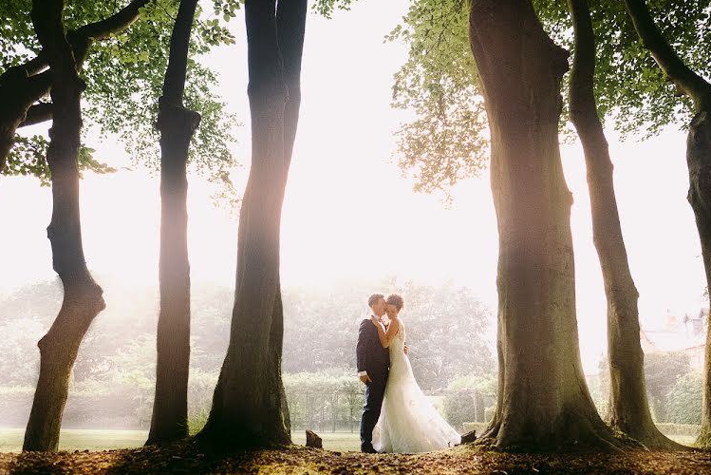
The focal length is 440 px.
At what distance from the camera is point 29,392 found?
95.2 feet

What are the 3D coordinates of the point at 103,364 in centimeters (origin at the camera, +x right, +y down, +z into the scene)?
(-2147, 1088, 3915)

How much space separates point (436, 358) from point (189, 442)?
39422 millimetres

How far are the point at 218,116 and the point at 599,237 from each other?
39.9 ft

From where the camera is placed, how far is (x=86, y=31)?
8084 millimetres

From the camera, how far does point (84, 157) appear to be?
11.5 m

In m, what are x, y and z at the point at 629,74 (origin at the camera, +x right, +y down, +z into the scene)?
(6.33, -3.75, 9.70)

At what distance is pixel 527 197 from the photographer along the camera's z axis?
4887 millimetres

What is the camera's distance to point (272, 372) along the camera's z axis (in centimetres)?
503

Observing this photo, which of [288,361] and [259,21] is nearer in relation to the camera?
[259,21]

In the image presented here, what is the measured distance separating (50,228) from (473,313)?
44567 millimetres

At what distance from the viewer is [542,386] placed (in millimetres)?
4412

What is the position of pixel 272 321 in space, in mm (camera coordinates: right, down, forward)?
(-998, 1030, 5451)

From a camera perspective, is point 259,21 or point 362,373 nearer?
point 259,21

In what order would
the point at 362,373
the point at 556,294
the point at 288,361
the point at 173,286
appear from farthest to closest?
the point at 288,361
the point at 362,373
the point at 173,286
the point at 556,294

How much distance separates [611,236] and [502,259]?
2.18 meters

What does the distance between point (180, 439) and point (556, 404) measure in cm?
411

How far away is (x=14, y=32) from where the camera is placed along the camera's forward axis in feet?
32.5

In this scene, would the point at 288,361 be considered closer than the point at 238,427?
No

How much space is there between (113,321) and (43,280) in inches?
819

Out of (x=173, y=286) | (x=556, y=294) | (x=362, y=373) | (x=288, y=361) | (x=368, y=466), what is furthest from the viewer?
(x=288, y=361)

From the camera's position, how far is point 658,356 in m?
25.6

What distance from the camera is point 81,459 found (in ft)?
12.1
